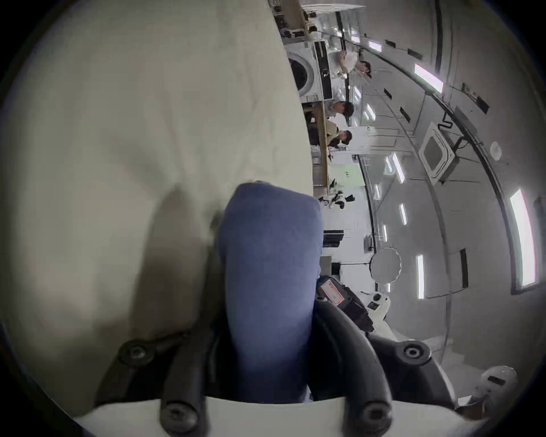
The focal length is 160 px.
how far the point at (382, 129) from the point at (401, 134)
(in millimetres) Close to 916 mm.
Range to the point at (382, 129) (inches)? Looks like 212.7 in.
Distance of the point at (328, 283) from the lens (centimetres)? The camera is 22.8 cm from the point at (328, 283).
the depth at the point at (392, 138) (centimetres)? 530.1 cm.
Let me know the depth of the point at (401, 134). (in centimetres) I'd estimate 501.8 cm.
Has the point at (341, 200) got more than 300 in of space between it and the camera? nope
